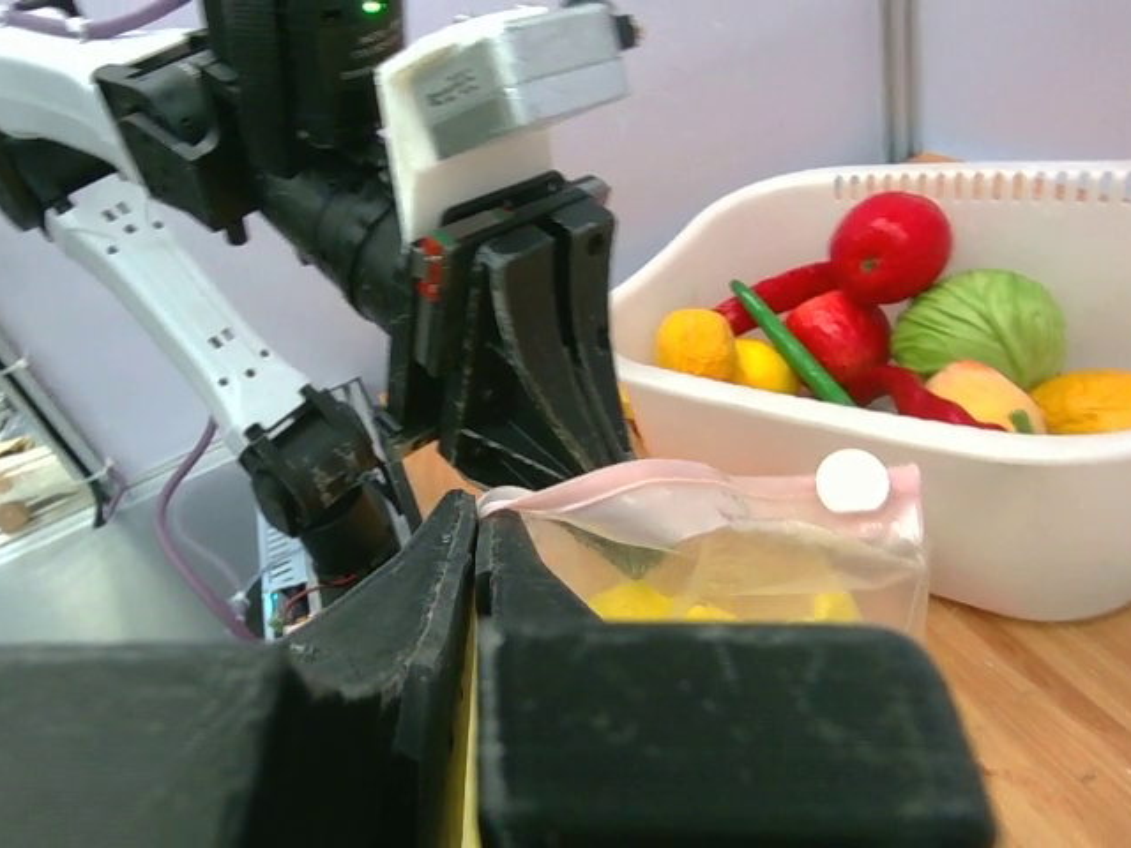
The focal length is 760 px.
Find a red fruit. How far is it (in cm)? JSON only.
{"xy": [889, 242], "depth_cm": 50.2}
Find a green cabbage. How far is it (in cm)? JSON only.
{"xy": [988, 317], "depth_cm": 47.6}
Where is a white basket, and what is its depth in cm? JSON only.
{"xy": [1055, 511], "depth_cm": 32.6}
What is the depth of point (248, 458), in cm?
50.9
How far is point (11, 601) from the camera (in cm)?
72.0
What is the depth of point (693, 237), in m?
0.578
